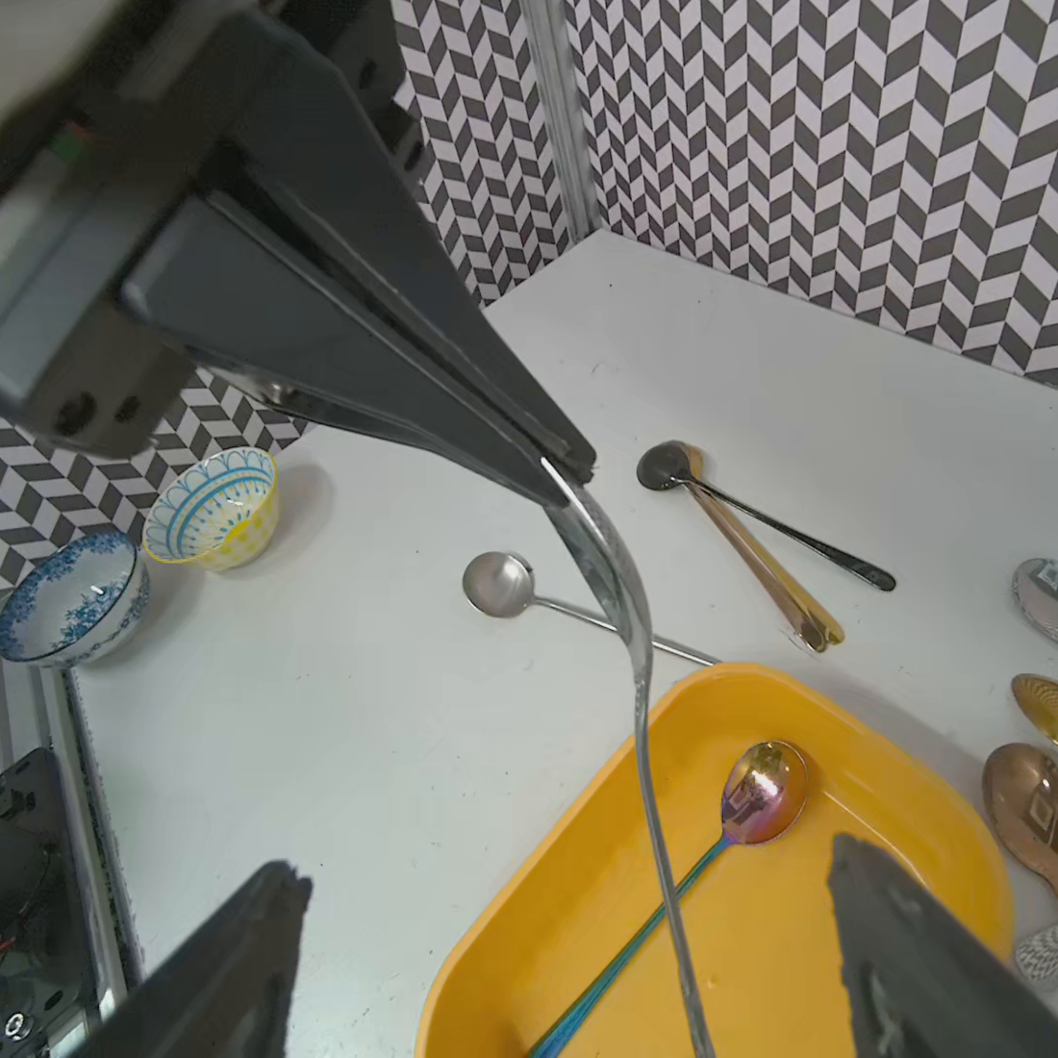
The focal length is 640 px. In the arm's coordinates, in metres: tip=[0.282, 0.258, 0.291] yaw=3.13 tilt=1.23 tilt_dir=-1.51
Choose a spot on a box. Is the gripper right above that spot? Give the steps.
Box: pixel (787, 953)
Spot straight below the gripper: below the image
Offset right in the image ~ 0.066 m
Offset up in the image ~ 0.040 m
Image right, in the arm's axes = (cos(yaw), sin(yaw)) = (cos(3.13), sin(3.13)) = (-1.000, 0.012)
Image up, in the arm's axes = (-sin(yaw), cos(yaw)) = (-0.012, -1.000)
Move = offset right * image right + offset up * image up = 0.066 * (-1.000, 0.012) + 0.040 * (-0.012, -1.000) = (-0.066, -0.039) m
New position = tip + move = (0.282, 0.258) + (-0.066, -0.039) = (0.216, 0.219) m
Distance to move = sqrt((-0.066)**2 + (-0.039)**2) = 0.077 m
Lined up (within 0.02 m)? 0.077 >= 0.02, so no
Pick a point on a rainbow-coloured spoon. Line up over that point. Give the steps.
Rainbow-coloured spoon: pixel (761, 790)
Spot straight below the gripper: below the image
Offset right in the image ~ 0.068 m
Offset up in the image ~ 0.104 m
Image right, in the arm's axes = (cos(yaw), sin(yaw)) = (cos(3.13), sin(3.13)) = (-1.000, 0.012)
Image up, in the arm's axes = (-sin(yaw), cos(yaw)) = (-0.012, -1.000)
Move = offset right * image right + offset up * image up = 0.068 * (-1.000, 0.012) + 0.104 * (-0.012, -1.000) = (-0.069, -0.103) m
New position = tip + move = (0.282, 0.258) + (-0.069, -0.103) = (0.213, 0.155) m
Distance to move = sqrt((-0.069)**2 + (-0.103)**2) = 0.124 m
Already lined up (within 0.02 m)? 0.124 >= 0.02, so no
